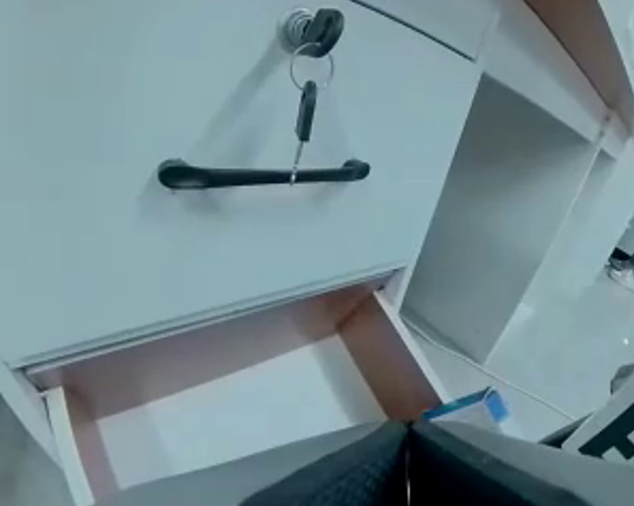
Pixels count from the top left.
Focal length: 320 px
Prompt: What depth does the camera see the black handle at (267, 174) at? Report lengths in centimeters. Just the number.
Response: 17.1

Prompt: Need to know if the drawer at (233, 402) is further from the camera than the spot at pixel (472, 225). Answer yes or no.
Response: No.

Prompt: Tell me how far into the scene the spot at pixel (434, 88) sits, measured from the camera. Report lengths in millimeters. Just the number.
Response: 226

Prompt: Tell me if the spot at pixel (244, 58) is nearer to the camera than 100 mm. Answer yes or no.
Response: No.

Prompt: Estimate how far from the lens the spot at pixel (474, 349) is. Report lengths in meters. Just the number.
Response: 0.854

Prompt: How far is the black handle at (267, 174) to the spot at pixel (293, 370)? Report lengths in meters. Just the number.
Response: 0.240

